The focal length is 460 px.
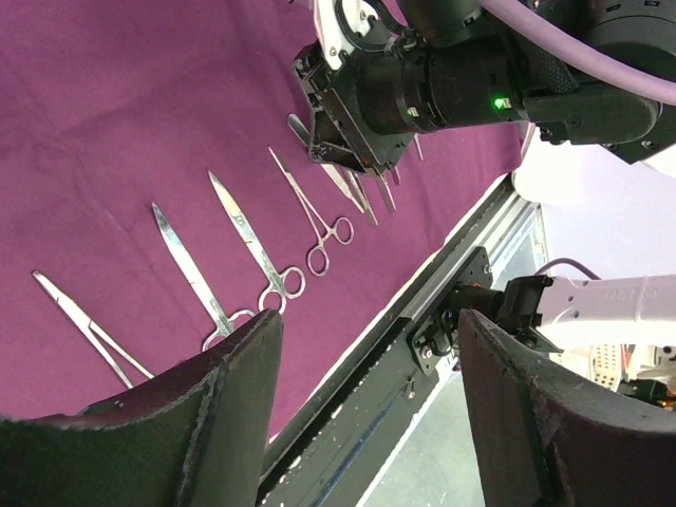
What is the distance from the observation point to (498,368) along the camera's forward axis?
0.10m

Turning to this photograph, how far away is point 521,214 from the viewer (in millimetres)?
731

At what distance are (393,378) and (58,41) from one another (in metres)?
0.43

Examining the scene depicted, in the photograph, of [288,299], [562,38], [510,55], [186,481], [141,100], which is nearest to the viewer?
[186,481]

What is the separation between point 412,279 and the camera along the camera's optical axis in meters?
0.54

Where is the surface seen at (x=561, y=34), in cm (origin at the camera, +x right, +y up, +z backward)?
(8.9, 8.8, -17.5)

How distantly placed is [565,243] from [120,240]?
2.452ft

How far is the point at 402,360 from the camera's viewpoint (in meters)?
0.54

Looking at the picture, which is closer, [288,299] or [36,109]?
[36,109]

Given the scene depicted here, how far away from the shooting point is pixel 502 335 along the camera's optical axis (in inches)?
4.44

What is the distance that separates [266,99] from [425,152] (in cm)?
22.5

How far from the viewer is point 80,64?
275 mm

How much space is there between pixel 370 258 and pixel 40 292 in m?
0.29

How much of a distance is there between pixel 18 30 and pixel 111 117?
0.06 meters

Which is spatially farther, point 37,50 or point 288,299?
point 288,299

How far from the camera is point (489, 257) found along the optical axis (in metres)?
0.67

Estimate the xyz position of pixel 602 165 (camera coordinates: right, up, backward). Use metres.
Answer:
(0.415, 0.138, -0.685)

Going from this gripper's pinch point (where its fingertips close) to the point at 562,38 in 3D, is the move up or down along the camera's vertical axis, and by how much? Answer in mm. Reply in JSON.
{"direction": "up", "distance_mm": 105}

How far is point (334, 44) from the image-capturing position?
0.916ft

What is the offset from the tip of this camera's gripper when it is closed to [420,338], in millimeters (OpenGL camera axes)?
(92, -84, -402)

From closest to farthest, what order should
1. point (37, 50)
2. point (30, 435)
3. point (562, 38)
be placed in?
point (30, 435), point (562, 38), point (37, 50)

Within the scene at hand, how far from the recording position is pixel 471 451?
693 mm

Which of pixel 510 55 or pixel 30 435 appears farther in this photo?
pixel 510 55

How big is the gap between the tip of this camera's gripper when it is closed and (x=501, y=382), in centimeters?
5.8

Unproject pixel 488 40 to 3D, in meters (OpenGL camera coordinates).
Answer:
(0.076, 0.107, -0.224)

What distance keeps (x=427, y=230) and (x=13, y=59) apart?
41.2cm

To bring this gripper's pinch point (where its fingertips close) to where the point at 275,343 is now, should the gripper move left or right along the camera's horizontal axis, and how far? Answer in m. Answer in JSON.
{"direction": "left", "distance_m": 0.029}
